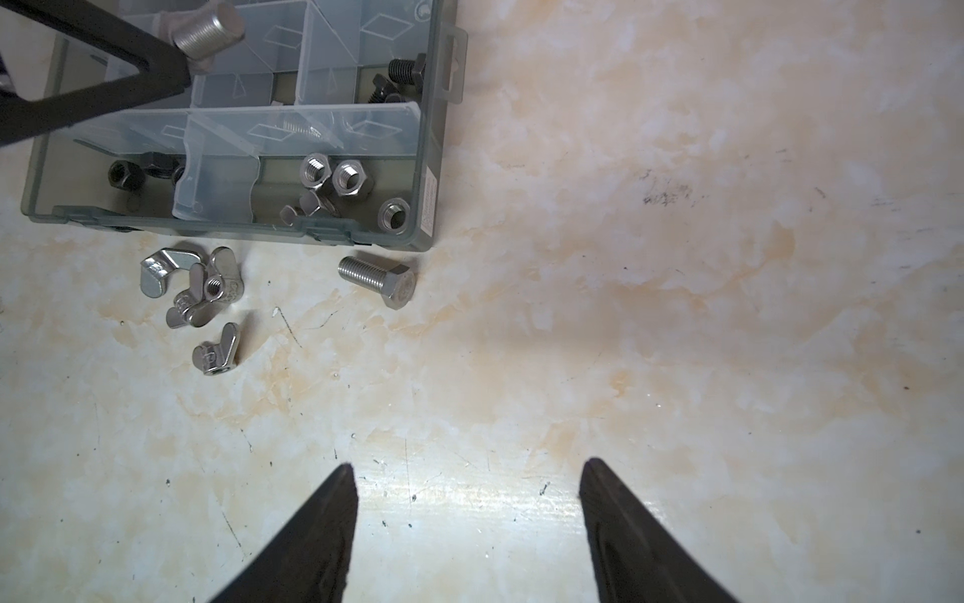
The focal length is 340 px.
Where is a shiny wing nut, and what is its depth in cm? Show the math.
Location: (212, 357)
Opposite edges: (199, 369), (238, 339)
Apparent span = sqrt((238 - 199)^2 + (369 - 339)^2) = 49 px
True span ≈ 3.6 cm
Distance from the camera = focal length * true span / apparent span = 340 * 3.6 / 49 = 25.0 cm
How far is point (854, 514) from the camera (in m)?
0.172
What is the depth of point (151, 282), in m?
0.261
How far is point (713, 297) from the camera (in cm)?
19.5
